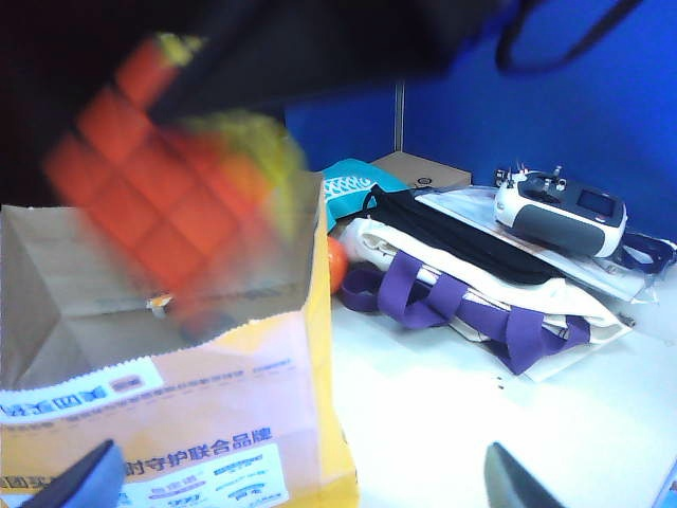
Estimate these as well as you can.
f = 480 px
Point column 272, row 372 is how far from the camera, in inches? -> 7.1 in.
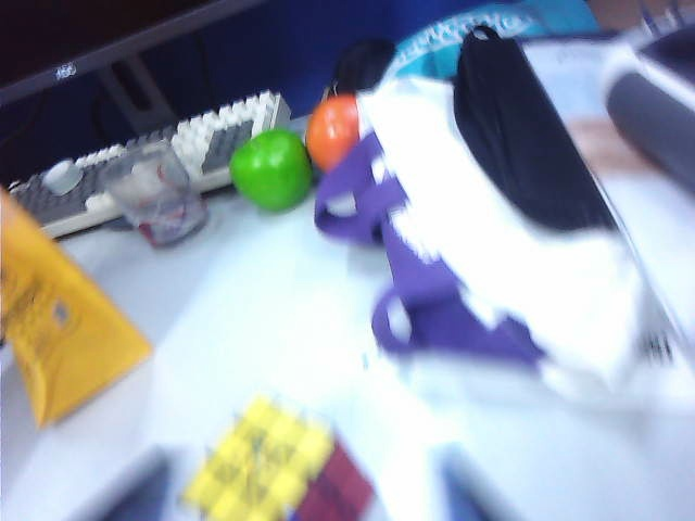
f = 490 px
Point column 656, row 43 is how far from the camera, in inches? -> 11.2 in.
